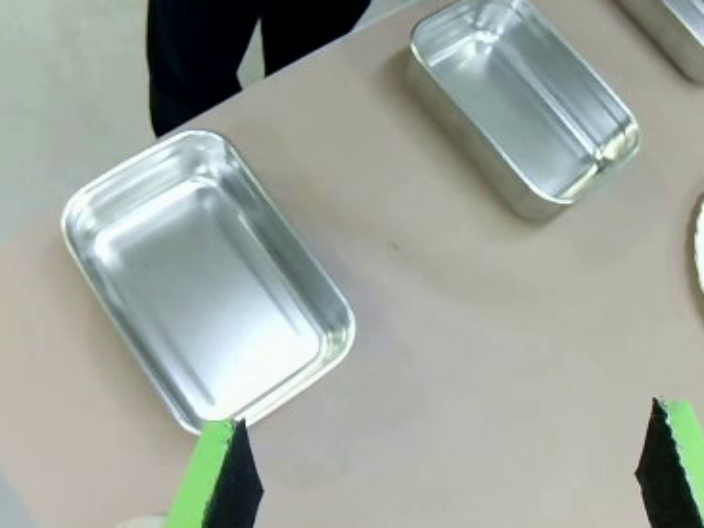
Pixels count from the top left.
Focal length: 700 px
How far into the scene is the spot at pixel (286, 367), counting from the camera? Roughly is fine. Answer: Around 46 cm.
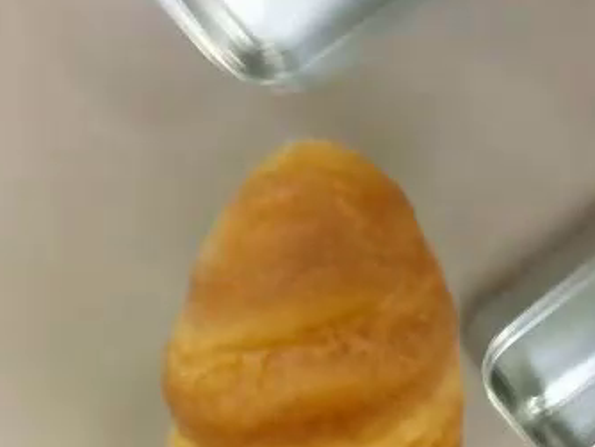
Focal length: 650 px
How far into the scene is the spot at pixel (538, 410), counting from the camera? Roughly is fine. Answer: Around 40 cm.
